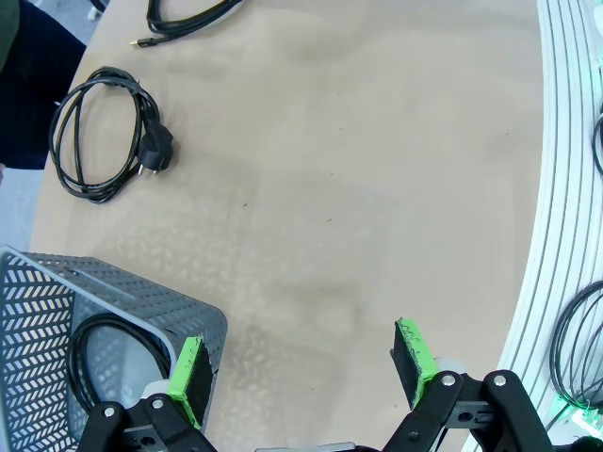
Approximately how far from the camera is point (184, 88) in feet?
1.11

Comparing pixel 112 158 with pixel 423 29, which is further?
pixel 112 158

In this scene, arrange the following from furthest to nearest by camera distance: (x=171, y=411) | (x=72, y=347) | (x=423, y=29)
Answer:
(x=72, y=347)
(x=423, y=29)
(x=171, y=411)

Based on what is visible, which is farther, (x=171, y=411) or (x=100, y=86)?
(x=100, y=86)

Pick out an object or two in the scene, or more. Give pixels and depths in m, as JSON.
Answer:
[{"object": "chunky plug", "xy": [155, 147], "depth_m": 0.305}]

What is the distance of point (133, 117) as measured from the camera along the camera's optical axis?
34.6 cm

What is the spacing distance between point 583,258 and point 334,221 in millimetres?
286

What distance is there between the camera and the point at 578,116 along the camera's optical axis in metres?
0.29

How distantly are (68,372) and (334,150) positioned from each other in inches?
16.43

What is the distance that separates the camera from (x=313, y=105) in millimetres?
323

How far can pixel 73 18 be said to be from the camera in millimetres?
1246

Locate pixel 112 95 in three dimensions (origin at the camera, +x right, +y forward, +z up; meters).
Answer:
(-0.245, 0.350, 0.186)

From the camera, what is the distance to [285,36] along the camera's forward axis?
0.33m

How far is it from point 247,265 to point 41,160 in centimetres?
50.5

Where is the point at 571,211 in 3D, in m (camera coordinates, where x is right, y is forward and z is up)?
(0.289, 0.294, 0.036)

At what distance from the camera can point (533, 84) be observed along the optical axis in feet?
0.98

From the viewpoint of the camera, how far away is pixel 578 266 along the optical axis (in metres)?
0.29

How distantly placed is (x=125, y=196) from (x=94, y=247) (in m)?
0.07
